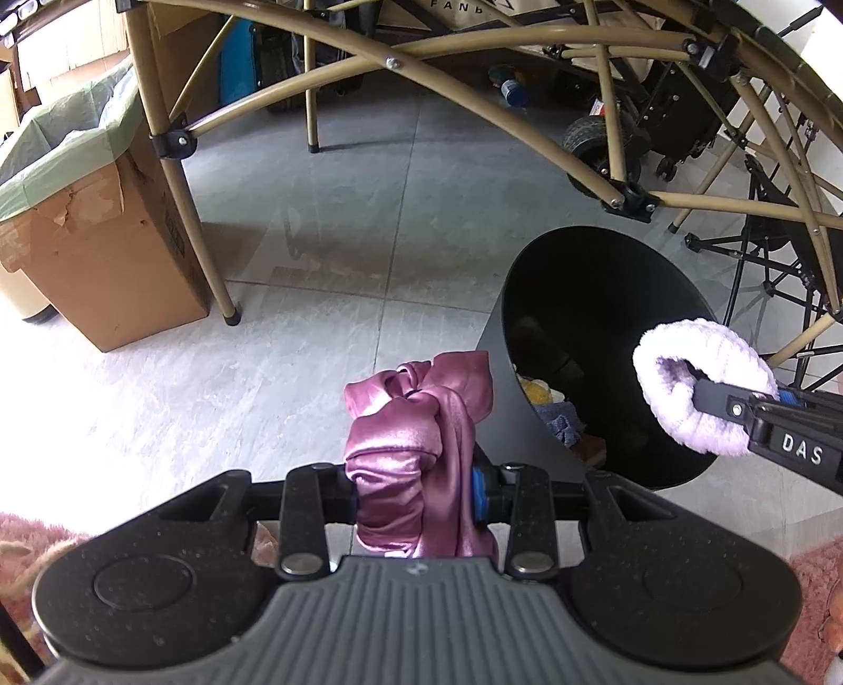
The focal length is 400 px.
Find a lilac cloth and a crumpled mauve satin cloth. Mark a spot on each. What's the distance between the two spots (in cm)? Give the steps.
Lilac cloth: at (696, 380), depth ≈ 19.0 cm
Crumpled mauve satin cloth: at (417, 422), depth ≈ 12.1 cm
Difference in the image plane ≈ 16.4 cm
Depth difference = 19.0 − 12.1 = 6.9 cm
Total distance = √(difference in the image plane² + depth difference²) = √(16.4² + 6.9²) = 17.8 cm
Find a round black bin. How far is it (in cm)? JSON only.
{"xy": [606, 295], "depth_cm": 36.9}
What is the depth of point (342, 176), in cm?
69.8
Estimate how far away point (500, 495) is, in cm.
9.7
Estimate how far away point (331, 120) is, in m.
0.789
